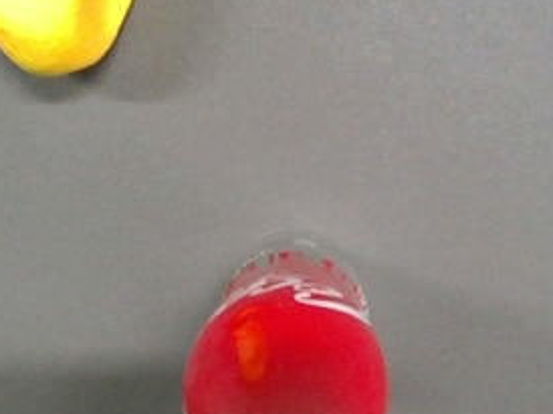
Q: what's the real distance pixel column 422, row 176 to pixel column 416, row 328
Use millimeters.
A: 59 mm
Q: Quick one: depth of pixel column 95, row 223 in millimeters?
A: 297 mm
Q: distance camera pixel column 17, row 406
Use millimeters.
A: 304 mm
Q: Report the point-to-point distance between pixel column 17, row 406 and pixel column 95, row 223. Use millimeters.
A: 80 mm
